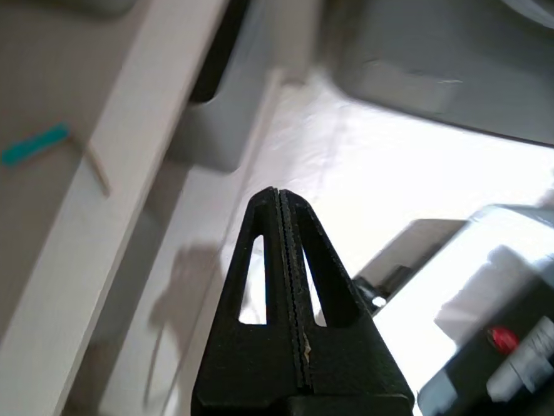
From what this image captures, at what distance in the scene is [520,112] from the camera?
722 millimetres

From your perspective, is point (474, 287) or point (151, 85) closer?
point (151, 85)

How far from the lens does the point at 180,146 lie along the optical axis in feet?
2.149

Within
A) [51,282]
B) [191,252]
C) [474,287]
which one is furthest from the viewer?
[191,252]

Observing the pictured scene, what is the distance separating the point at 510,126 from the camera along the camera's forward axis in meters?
0.763

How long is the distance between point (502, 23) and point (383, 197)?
341 millimetres

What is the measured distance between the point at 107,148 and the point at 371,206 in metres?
0.553

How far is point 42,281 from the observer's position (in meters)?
0.335

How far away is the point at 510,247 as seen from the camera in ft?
1.693

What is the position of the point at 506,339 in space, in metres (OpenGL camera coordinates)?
(0.260, -0.150, -0.482)

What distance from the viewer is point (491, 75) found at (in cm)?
66.1

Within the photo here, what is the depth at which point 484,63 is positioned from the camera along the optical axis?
64.3cm

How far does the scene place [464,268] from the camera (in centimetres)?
51.4

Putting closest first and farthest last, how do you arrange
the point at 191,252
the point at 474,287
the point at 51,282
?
the point at 51,282 < the point at 474,287 < the point at 191,252

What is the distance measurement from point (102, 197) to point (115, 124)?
7.1 centimetres

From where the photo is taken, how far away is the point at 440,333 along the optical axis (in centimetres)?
49.6

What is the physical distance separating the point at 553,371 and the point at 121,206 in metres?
0.474

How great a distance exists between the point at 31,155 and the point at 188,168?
1.346 feet

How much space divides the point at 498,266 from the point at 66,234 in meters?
0.483

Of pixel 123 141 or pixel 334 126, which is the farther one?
pixel 334 126

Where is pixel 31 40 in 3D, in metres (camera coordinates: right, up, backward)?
(-0.245, 0.167, -0.391)

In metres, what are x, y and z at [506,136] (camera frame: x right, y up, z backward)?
(0.424, 0.133, -0.801)

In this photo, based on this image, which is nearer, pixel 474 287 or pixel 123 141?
pixel 123 141
